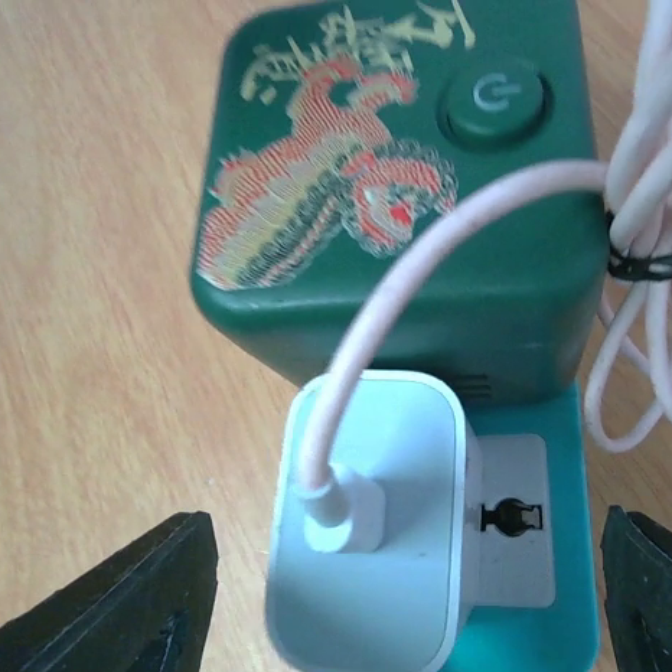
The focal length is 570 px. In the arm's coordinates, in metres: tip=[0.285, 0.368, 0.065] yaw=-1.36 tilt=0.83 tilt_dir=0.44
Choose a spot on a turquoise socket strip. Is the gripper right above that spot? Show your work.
Turquoise socket strip: at (512, 648)
Going straight down, the gripper lands at: (407, 543)
Error right in the image: about 0.014 m
Error up in the image: about -0.018 m
Image right, in the arm's axes = (cos(yaw), sin(yaw)) = (cos(-1.36), sin(-1.36)) = (0.209, -0.978)
Image up, in the arm's axes = (-sin(yaw), cos(yaw)) = (0.978, 0.209)
Move = error right * image right + error up * image up = 0.014 * (0.209, -0.978) + (-0.018) * (0.978, 0.209) = (-0.015, -0.017) m
New position = tip + move = (0.285, 0.368) + (-0.015, -0.017) = (0.270, 0.351) m
Length of the move = sqrt((-0.015)^2 + (-0.017)^2) = 0.023 m
Lined up (within 0.02 m)? 0.023 >= 0.02, so no
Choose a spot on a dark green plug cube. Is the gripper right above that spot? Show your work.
Dark green plug cube: at (368, 114)
Going straight down, the gripper lands at: (407, 543)
Error right in the image: about 0.005 m, ignoring height (the point only appears left of the landing spot because of the viewpoint)
Error up in the image: about 0.055 m
Image right, in the arm's axes = (cos(yaw), sin(yaw)) = (cos(-1.36), sin(-1.36)) = (0.209, -0.978)
Image up, in the arm's axes = (-sin(yaw), cos(yaw)) = (0.978, 0.209)
Move = error right * image right + error up * image up = 0.005 * (0.209, -0.978) + 0.055 * (0.978, 0.209) = (0.055, 0.007) m
New position = tip + move = (0.285, 0.368) + (0.055, 0.007) = (0.340, 0.375) m
Length of the move = sqrt(0.055^2 + 0.007^2) = 0.055 m
Lined up (within 0.02 m)? 0.055 >= 0.02, so no
